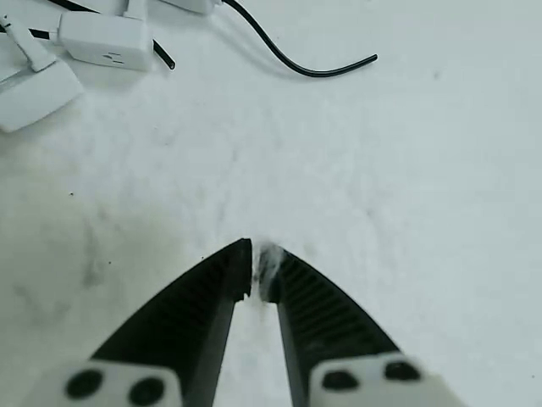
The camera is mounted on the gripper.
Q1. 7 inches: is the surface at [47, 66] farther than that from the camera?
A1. Yes

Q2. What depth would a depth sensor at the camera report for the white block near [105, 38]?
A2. I'd estimate 8.6 inches.

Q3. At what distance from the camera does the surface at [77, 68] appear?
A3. Its depth is about 9.8 inches.

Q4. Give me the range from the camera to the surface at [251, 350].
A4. 8.0 inches from the camera.

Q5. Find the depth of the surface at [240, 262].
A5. It's roughly 5.0 inches from the lens.

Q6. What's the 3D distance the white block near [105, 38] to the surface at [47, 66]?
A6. About 1.5 inches apart.

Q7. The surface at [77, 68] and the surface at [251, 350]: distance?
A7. The distance is about 8.1 inches.

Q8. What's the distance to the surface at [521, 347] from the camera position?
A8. Estimated at 8.6 inches.

